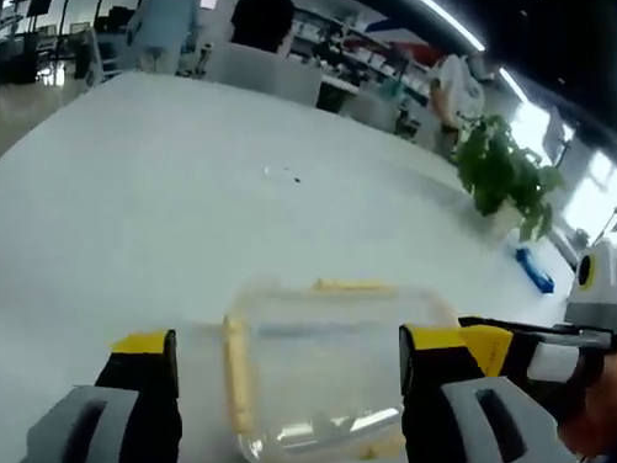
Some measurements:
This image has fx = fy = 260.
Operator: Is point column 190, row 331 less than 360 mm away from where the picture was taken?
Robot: Yes
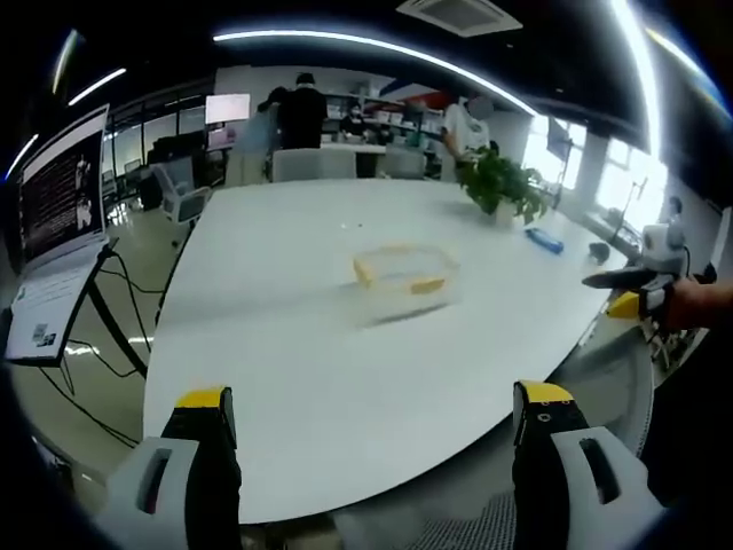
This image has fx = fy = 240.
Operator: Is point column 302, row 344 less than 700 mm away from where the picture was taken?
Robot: Yes
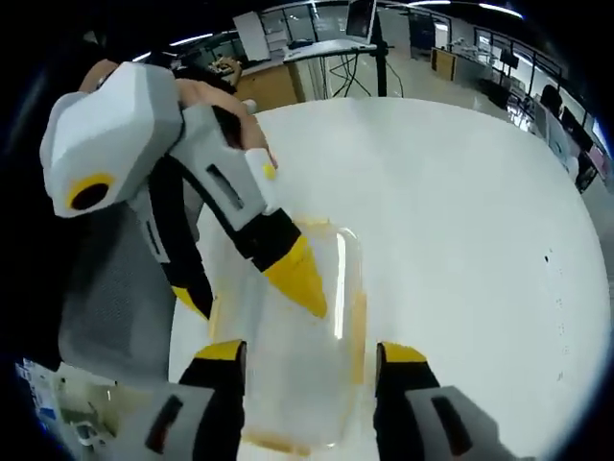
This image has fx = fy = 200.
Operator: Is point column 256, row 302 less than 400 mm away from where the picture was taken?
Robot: Yes
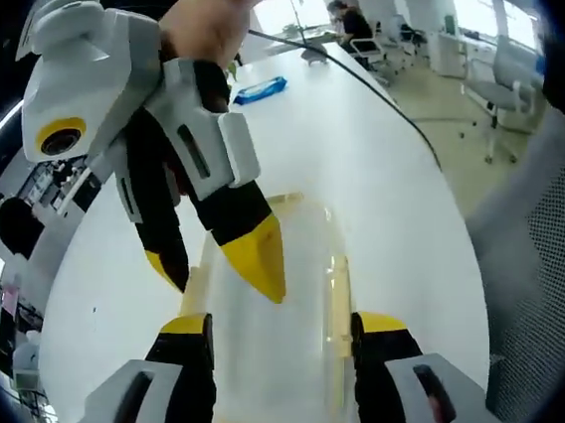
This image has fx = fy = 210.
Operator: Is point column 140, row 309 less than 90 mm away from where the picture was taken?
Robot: No
